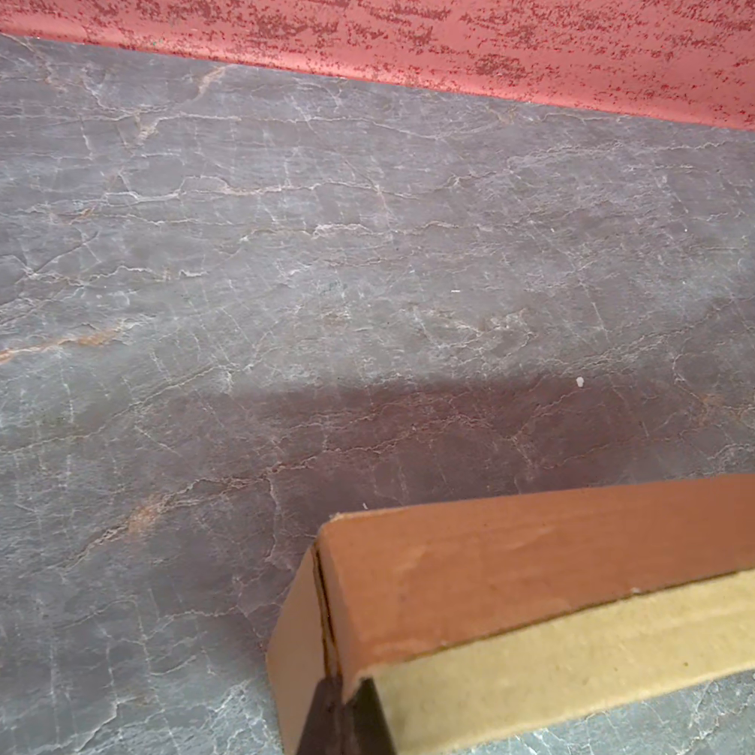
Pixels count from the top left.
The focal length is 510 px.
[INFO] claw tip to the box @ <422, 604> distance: 0.9 in
